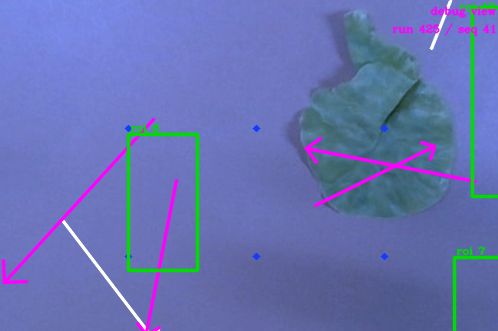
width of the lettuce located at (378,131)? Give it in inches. 4.4
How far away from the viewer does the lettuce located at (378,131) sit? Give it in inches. 16.7
